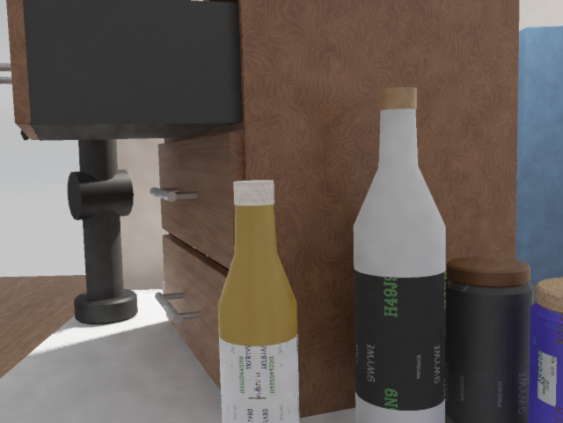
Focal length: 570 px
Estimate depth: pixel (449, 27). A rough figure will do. 57 centimetres
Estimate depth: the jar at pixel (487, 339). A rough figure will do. 50 centimetres
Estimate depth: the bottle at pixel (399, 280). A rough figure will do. 46 centimetres
